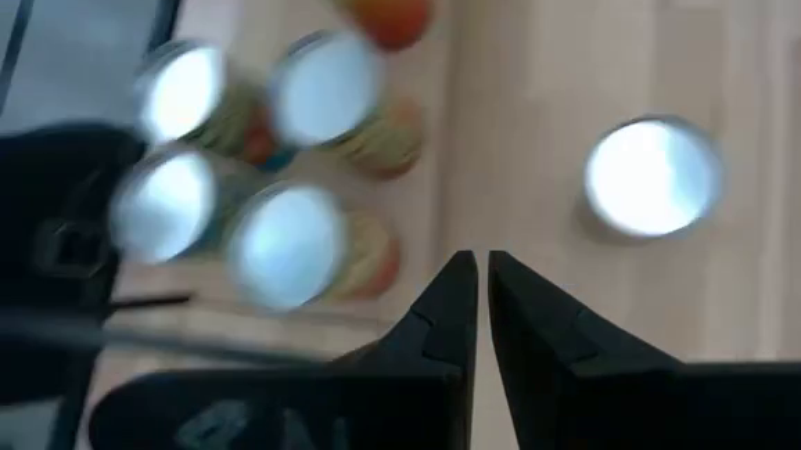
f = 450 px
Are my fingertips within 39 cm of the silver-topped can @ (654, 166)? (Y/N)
Y
